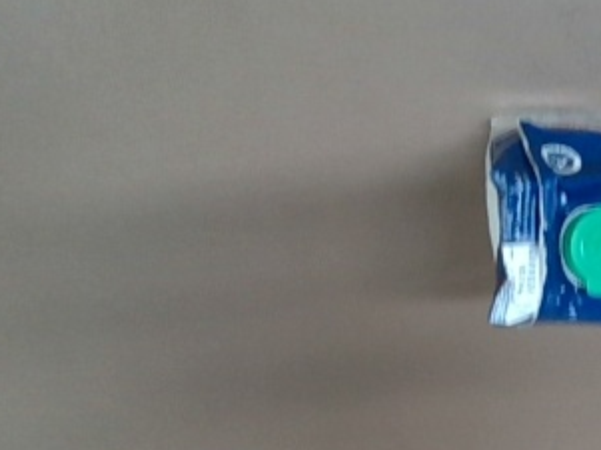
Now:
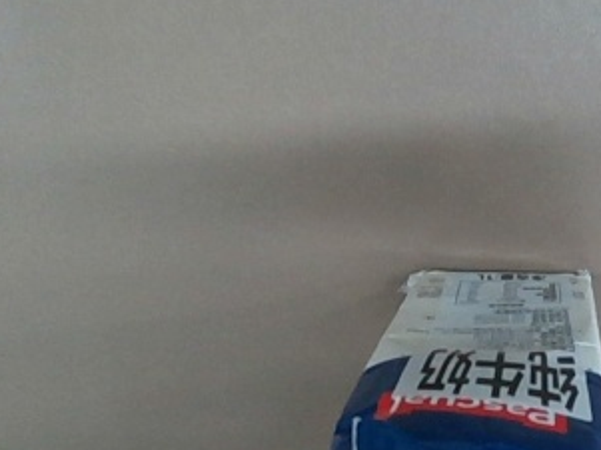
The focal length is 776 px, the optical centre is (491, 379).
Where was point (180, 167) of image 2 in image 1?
[341, 47]
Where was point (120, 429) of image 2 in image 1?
[290, 241]
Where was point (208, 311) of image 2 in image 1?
[356, 149]
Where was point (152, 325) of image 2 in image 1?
[316, 161]
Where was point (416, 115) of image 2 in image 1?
[499, 5]
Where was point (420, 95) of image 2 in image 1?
out of view
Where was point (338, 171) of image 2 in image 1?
[447, 45]
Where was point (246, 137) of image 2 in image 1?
[386, 24]
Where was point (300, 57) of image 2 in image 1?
out of view
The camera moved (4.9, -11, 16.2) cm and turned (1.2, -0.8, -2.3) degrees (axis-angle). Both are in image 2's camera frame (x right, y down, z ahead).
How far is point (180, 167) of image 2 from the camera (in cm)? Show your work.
In image 1: (341, 47)
Lens distortion: small
Without the rotation = (341, 47) rotated by (-1.2, 0.8, 2.3) degrees = (366, 61)
Disparity in x = 366 - 180 = 186 px
Pixels from centre = 366 - 491 = -125 px
Depth = (focal length × move right - pixels from centre × move ahead) / disparity = (776 × 4.9 - (-125) × 16.2) / 186 = (3802.4 - (-2025)) / 186 = 5827.4 / 186 = 31.3 cm
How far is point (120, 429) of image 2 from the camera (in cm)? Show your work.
In image 1: (290, 241)
Lens distortion: small
Without the rotation = (290, 241) rotated by (-1.2, 0.8, 2.3) degrees = (308, 250)
Disparity in x = 308 - 120 = 188 px
Pixels from centre = 308 - 491 = -183 px
Depth = (focal length × move right - pixels from centre × move ahead) / disparity = (776 × 4.9 - (-183) × 16.2) / 188 = (3802.4 - (-2964.6)) / 188 = 6767 / 188 = 36.0 cm
